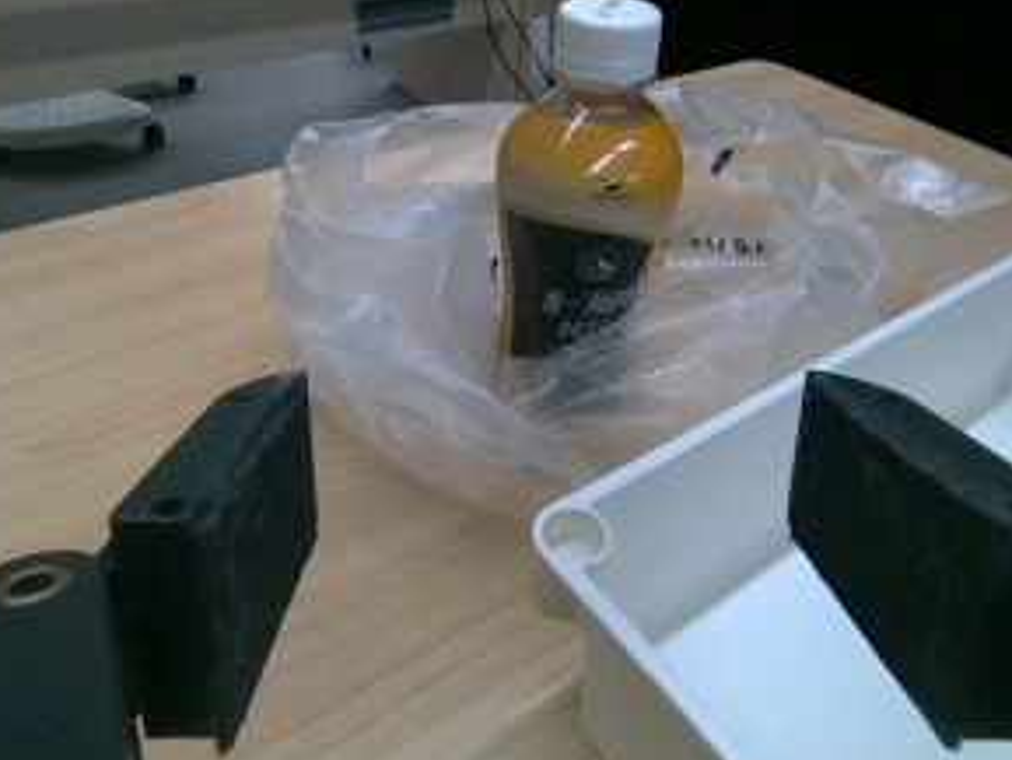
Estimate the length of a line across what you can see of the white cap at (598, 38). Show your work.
Physical size: about 2.9 cm
Edges: (555, 38), (660, 38)
Apparent size = 660 - 555 = 105 px
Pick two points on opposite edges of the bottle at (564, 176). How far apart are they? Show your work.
Physical size: about 5.5 cm
Edges: (498, 176), (681, 176)
Apparent size = 681 - 498 = 183 px
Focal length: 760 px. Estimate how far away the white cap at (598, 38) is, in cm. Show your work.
Depth = focal length * physical size / apparent size = 760 * 2.9 / 105 = 21.0 cm
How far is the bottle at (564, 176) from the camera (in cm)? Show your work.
Depth = focal length * physical size / apparent size = 760 * 5.5 / 183 = 22.8 cm
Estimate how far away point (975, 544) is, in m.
0.070
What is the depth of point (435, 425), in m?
0.217
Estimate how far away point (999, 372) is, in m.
0.327
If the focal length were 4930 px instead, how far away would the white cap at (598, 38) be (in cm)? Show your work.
Depth = focal length * physical size / apparent size = 4930 * 2.9 / 105 = 136.2 cm
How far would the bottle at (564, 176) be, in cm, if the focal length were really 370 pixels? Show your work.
Depth = focal length * physical size / apparent size = 370 * 5.5 / 183 = 11.1 cm
